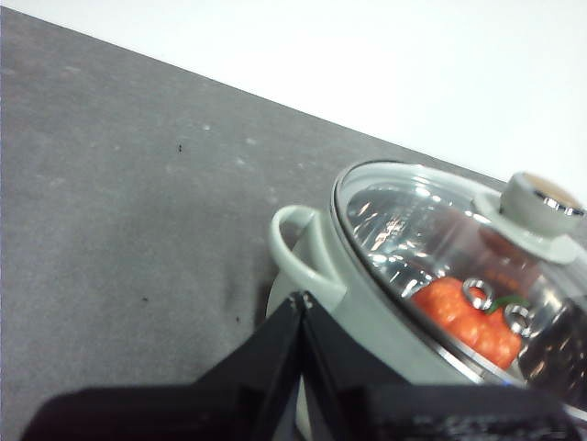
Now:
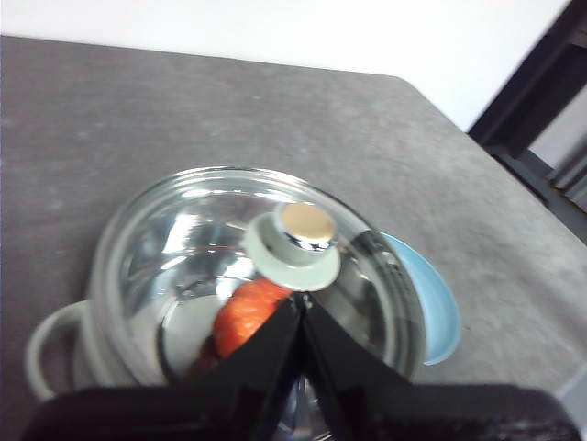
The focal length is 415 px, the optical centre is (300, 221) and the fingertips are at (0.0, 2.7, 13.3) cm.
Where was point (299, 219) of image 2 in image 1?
[544, 186]
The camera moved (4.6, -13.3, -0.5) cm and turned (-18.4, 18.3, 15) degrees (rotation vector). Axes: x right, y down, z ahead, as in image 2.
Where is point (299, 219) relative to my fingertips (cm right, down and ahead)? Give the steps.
Match in image 1: (544, 186)
Lens distortion: small
With the camera's turn undone = (544, 186) rotated by (18.4, -18.3, -15) degrees = (371, 11)
Shift in y = 11 - 219 = -208 px
Pixels from centre = 11 - 221 = -210 px
Depth = (focal length * move down - pixels from centre * move ahead) / shift = (415 * (-13.3) - (-210) * (-0.5)) / (-208) = (-5519.5 - 105) / (-208) = -5624.5 / (-208) = 27.0 cm
Right of the camera = (x - centre x) * depth / focal length = (299 - 300) * 27.0 / 415 = -0.1 cm
Down from the camera = (y - centre y) * depth / focal length = (219 - 221) * 27.0 / 415 = -0.1 cm
From the fingertips = (right, down, depth) - fingertips = (-0.1, -0.1, 27.0) - (0.0, 2.7, 13.3) = (-0.1, -2.8, 13.7) cm
Would the fingertips close on that exact spot? no
